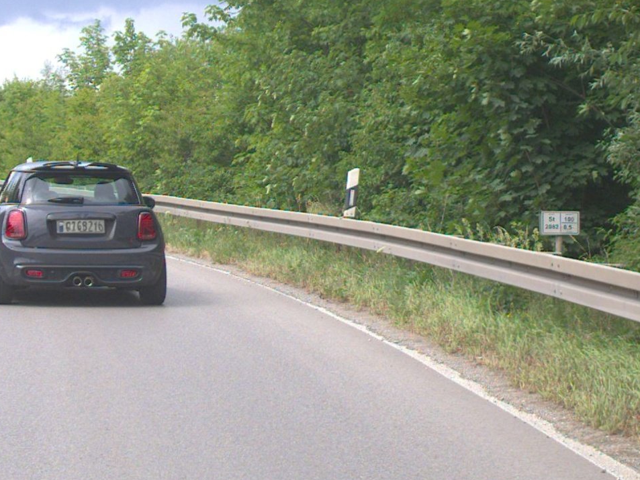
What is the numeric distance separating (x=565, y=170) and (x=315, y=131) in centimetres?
1381

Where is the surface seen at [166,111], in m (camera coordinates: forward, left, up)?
(48.27, 3.22, 2.69)

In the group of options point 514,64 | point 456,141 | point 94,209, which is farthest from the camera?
point 456,141

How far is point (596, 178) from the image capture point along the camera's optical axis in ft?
88.3

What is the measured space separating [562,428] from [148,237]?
958 cm

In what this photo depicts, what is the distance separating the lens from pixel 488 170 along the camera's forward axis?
2759cm

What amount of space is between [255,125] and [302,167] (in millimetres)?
7755

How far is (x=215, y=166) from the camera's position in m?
45.5

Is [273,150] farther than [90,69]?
No

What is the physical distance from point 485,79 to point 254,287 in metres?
4.00

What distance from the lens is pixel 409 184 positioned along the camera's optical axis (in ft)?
95.0

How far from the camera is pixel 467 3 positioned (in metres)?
27.0

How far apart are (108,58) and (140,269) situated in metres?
40.2

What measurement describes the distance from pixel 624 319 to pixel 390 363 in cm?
166

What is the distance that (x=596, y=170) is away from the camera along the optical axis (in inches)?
1062

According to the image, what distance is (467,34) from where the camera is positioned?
89.2 feet

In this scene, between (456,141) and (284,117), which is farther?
(284,117)

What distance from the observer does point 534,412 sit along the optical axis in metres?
13.4

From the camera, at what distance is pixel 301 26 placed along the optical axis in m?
37.3

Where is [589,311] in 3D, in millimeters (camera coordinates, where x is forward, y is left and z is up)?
(17282, -2009, -527)

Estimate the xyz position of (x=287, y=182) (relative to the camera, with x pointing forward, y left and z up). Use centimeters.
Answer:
(3689, 51, 92)

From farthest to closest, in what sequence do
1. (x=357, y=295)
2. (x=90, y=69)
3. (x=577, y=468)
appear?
1. (x=90, y=69)
2. (x=357, y=295)
3. (x=577, y=468)

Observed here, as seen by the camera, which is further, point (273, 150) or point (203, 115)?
point (203, 115)
